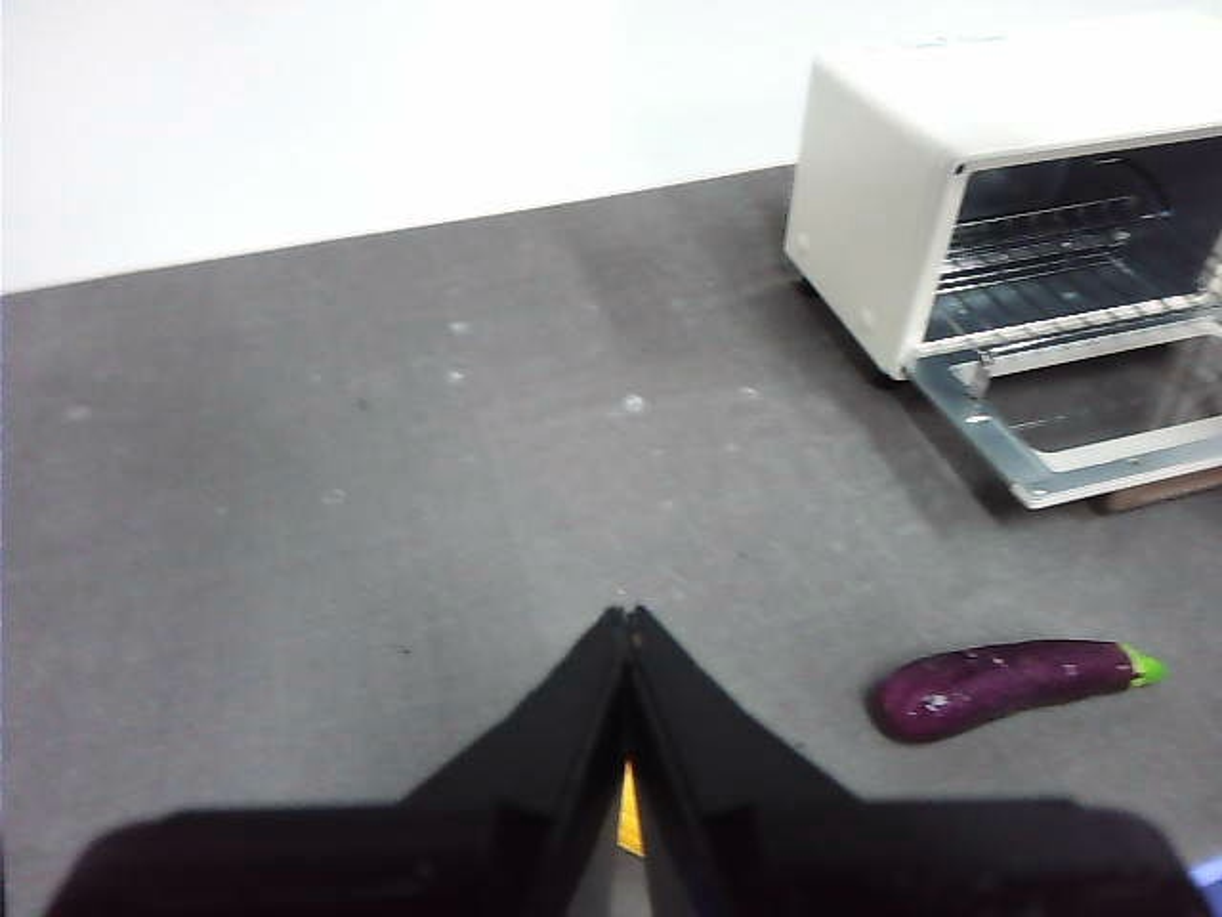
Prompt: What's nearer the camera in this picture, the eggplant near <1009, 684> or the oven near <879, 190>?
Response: the eggplant

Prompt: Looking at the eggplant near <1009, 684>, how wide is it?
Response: 3.5cm

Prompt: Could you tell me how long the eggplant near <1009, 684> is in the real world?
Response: 15.0cm

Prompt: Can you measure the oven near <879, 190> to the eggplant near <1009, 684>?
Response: 35.2cm

